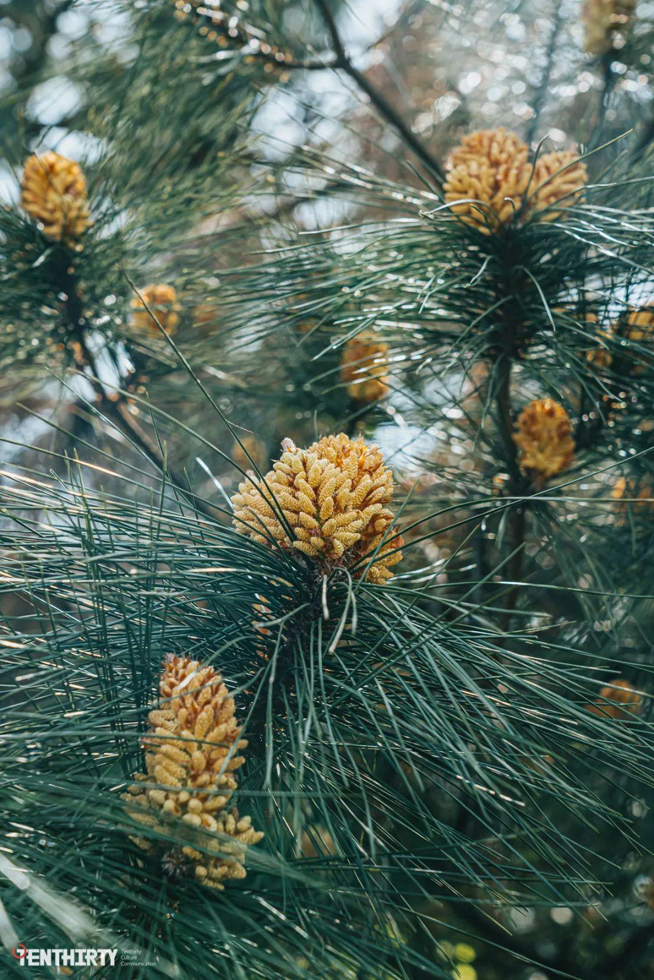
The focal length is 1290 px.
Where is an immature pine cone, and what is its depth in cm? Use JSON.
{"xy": [193, 771], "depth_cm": 39.8}
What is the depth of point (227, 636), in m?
0.450
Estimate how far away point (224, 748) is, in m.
0.404
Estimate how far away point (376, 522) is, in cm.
45.8
